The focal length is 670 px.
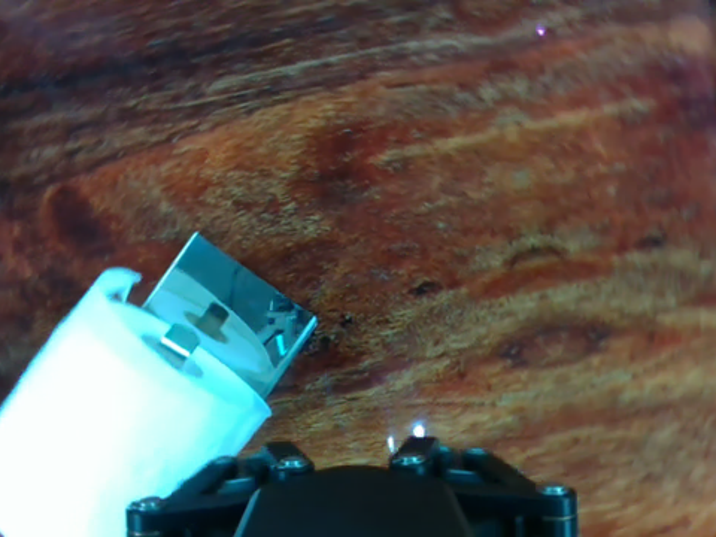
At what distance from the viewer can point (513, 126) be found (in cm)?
43.9

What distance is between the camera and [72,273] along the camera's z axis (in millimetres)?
441

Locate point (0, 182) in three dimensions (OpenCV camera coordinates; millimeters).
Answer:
(-232, -56, 440)

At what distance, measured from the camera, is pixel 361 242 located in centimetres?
44.1

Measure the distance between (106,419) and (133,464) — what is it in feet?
0.084

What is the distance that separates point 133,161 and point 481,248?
233mm

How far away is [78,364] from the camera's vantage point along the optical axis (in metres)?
0.330

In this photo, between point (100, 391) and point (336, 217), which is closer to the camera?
point (100, 391)

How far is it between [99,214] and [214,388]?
0.159 meters

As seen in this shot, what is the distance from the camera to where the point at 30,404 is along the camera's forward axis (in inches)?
13.21

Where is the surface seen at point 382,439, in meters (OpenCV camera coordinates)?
(0.016, 0.113, 0.444)

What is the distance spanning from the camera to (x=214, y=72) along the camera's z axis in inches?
17.25

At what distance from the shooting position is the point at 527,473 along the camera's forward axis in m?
0.445

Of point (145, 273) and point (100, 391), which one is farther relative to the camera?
point (145, 273)

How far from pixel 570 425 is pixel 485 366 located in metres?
0.068

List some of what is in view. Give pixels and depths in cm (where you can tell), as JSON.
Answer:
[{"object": "roll", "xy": [112, 410], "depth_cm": 32.5}, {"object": "mirror-bright plate", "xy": [231, 305]}]

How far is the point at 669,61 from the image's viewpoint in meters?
0.438

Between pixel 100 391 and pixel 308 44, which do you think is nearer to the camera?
pixel 100 391
